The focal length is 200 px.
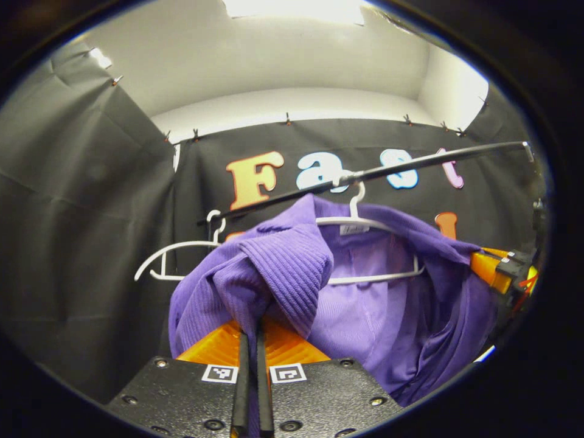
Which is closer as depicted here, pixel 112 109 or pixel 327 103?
pixel 112 109

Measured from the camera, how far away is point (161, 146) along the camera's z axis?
771 millimetres

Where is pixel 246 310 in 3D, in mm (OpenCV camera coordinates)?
(-27, 66, 108)

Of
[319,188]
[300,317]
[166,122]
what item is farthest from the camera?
[166,122]

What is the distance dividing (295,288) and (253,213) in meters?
0.74

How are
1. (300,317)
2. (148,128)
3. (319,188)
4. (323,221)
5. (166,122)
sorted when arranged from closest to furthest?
(300,317) → (323,221) → (319,188) → (148,128) → (166,122)

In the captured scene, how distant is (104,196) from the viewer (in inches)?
15.78

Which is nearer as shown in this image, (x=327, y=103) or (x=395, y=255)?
(x=395, y=255)

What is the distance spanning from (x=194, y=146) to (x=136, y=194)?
502 mm

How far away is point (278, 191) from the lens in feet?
2.75

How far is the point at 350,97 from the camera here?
67.01 inches

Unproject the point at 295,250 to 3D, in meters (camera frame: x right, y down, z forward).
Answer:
(0.003, 0.024, 0.130)

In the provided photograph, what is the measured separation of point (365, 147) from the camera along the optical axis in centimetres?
85.9

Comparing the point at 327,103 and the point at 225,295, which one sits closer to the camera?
the point at 225,295

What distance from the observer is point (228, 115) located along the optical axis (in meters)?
1.67

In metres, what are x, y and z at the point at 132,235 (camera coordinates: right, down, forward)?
(-0.570, 0.069, 0.530)

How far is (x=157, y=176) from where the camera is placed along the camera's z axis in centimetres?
73.2

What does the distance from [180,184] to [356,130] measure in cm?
97.2

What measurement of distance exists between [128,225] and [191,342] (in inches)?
25.93

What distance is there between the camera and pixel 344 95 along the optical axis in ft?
5.64

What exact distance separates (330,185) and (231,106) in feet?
6.56

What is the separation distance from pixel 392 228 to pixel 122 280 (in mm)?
757

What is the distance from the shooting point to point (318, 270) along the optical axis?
122 millimetres
